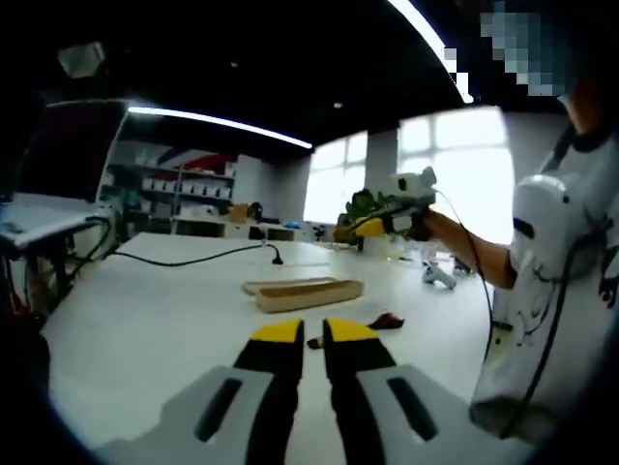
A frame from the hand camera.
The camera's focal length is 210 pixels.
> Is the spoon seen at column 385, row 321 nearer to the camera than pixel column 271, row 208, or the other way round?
spoon seen at column 385, row 321
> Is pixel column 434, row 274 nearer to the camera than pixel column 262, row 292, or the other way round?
pixel column 262, row 292
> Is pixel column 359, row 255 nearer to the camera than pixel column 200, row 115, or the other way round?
pixel column 359, row 255
